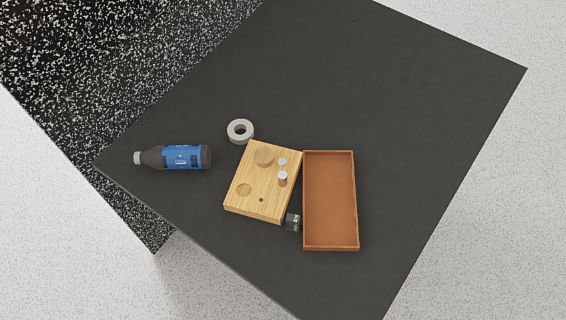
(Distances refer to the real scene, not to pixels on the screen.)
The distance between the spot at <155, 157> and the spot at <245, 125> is 0.229 meters.
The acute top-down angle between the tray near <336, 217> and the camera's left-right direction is 89°.
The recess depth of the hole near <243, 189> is 0.009 meters.
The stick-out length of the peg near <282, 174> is 0.039 meters.
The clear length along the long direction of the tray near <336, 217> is 0.230 meters.
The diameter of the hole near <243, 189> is 0.035 meters.
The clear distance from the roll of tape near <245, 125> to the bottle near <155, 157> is 0.055 meters.
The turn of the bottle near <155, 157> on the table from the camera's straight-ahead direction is 89°.
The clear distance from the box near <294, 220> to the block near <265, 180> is 0.013 meters.
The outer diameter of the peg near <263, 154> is 0.047 meters.
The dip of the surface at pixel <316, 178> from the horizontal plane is 0°.
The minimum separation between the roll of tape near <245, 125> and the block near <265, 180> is 0.012 meters.
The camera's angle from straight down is 30°.
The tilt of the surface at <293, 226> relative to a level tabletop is 90°.
